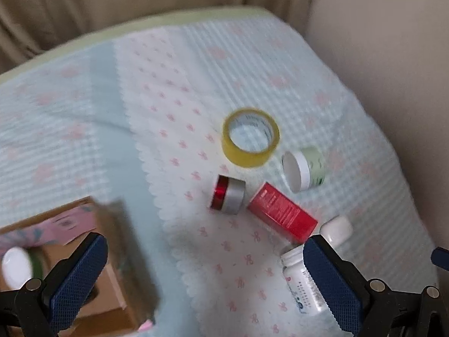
Operator: A lid slides in horizontally and hides the pale green jar at <305, 168> only after hiding the red-and-silver jar at <228, 194>. From which side of the image does it enter: right or left?
Robot: left
Operator: After rotating the photo 90 degrees clockwise, is the red-and-silver jar at <228, 194> higher or lower than the white pill bottle at <301, 284>?
Robot: higher
Operator: Which vertical rule-of-thirds line is the pale green jar at <305, 168> nearer to: right or left?
Robot: right
Operator: Would the centre of the photo get closer to the white pill bottle at <301, 284> if the white pill bottle at <301, 284> were nudged slightly leftward?
Robot: yes
